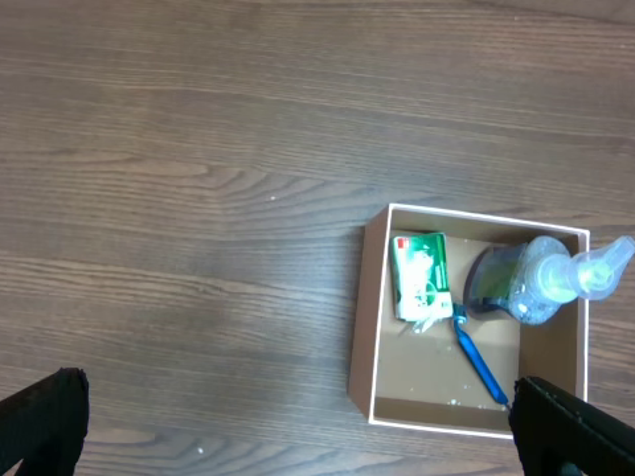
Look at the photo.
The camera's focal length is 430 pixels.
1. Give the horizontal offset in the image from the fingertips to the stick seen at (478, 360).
Close to 182 mm to the right.
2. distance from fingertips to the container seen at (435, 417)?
Looks like 338 mm.
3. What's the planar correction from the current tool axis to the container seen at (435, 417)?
It's 118 mm to the right and 241 mm down.
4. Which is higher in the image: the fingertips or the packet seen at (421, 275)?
In the image, the packet seen at (421, 275) appears higher than the fingertips.
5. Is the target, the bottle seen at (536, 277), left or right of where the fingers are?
Easy: right.
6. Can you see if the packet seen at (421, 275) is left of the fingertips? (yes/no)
no
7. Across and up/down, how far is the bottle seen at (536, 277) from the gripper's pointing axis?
To line the gripper up with the bottle seen at (536, 277) in its own frame, it should move 193 mm to the right and 113 mm down.
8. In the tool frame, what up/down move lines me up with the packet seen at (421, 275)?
The gripper's vertical error to the packet seen at (421, 275), expressed in its own frame, is 155 mm down.
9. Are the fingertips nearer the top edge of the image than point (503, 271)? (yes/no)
No.
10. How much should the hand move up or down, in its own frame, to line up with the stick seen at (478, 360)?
The TCP, moving up or down in the gripper's own frame to center on the stick seen at (478, 360), needs to go 241 mm down.
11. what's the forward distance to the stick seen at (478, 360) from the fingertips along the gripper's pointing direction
About 280 mm, forward only.
